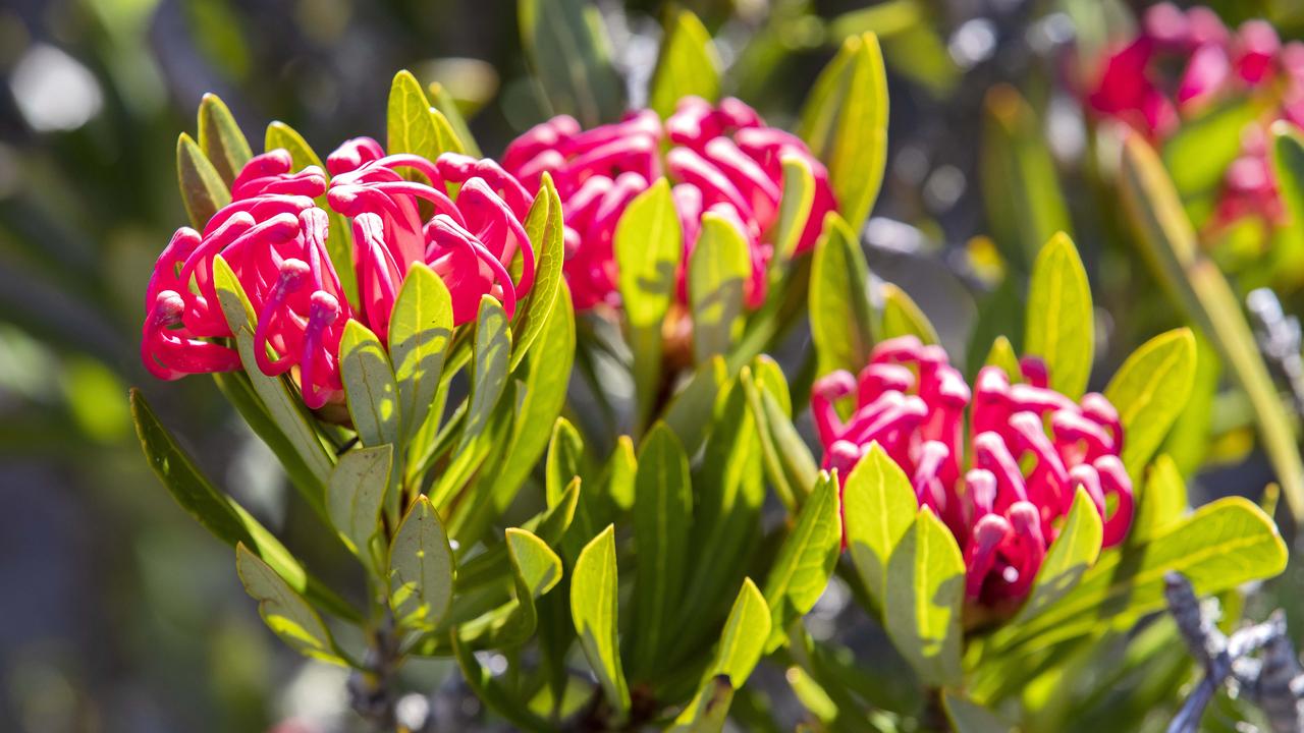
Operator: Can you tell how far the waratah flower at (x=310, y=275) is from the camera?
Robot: 0.315 meters
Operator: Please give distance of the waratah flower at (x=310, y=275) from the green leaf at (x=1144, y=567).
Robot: 0.160 meters
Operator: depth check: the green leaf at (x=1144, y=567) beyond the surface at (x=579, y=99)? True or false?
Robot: false
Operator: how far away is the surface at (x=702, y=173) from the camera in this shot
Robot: 0.375 meters
